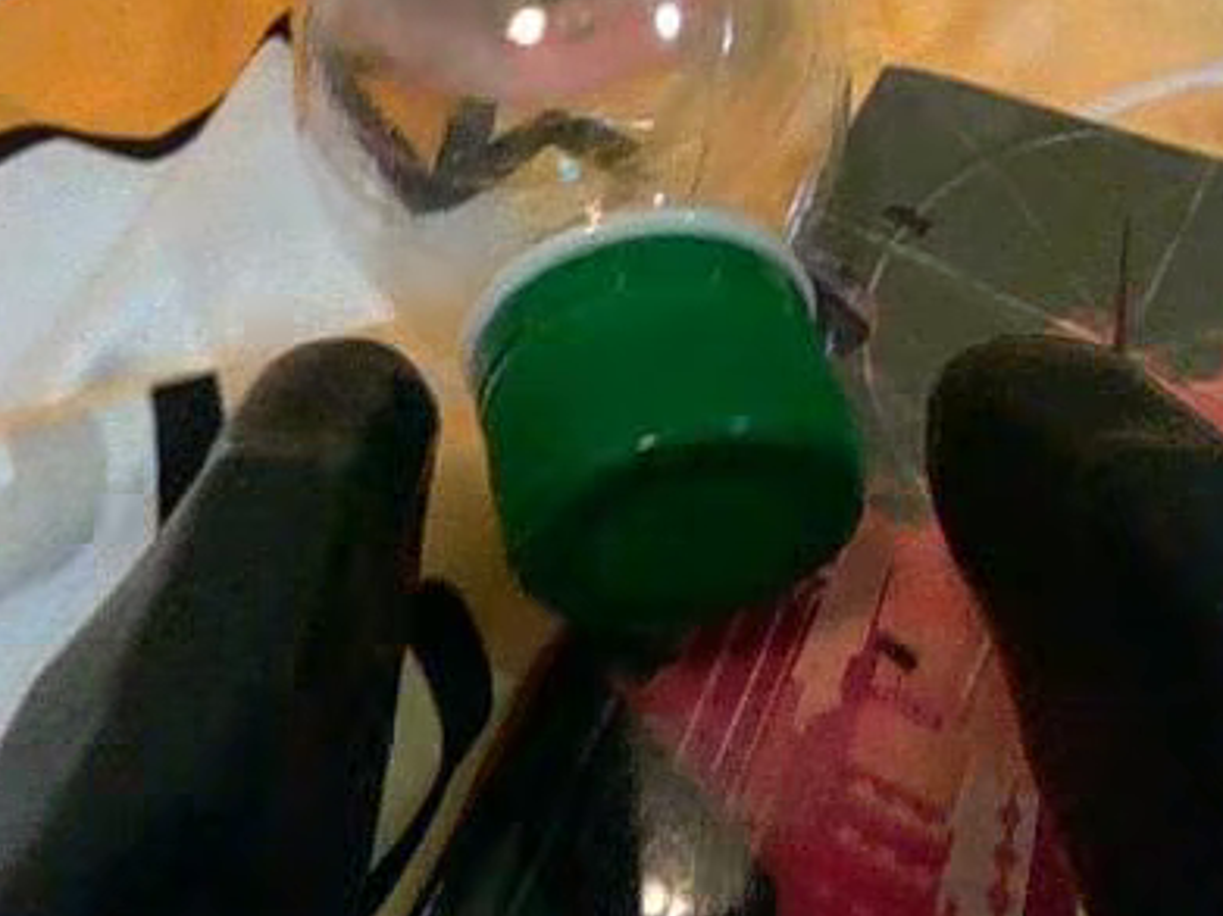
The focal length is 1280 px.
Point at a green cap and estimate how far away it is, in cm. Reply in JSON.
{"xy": [667, 417], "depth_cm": 9.2}
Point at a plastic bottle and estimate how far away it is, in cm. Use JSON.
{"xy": [577, 89], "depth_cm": 11.9}
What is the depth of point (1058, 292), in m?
0.136
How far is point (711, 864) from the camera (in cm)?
10.6
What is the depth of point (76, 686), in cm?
6.5
